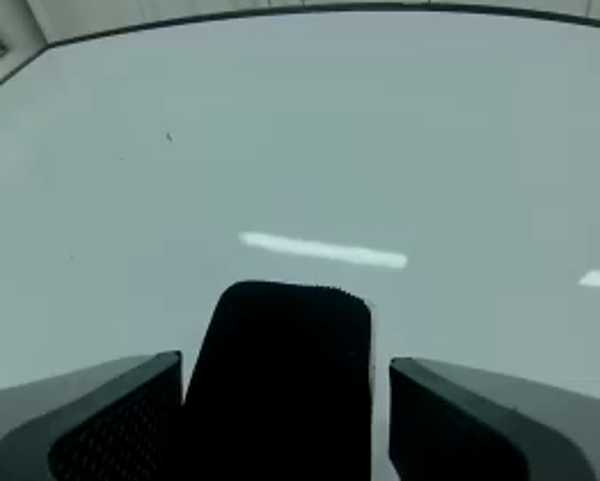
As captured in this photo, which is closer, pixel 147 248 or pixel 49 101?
pixel 147 248

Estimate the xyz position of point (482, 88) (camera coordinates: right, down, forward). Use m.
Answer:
(0.136, -0.107, 0.223)

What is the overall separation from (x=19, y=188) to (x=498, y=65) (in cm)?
39.5

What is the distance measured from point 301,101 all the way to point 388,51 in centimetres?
10.6

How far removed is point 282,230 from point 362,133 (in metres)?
0.09

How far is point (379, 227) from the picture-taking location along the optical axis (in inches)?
6.38

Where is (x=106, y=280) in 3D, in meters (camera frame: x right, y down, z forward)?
(-0.095, 0.022, 0.158)

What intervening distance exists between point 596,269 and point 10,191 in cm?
37.0

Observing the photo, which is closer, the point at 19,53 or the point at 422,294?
the point at 422,294

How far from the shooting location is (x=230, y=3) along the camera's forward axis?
4.244ft

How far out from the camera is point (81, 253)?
17.0cm

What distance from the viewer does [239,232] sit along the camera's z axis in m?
0.17

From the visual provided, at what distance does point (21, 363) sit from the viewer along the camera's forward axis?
0.13 metres

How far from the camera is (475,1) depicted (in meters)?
1.14

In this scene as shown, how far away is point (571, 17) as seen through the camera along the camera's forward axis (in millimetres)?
296

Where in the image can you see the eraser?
(264,479)

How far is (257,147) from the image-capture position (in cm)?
20.6

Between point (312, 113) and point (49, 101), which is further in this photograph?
point (49, 101)
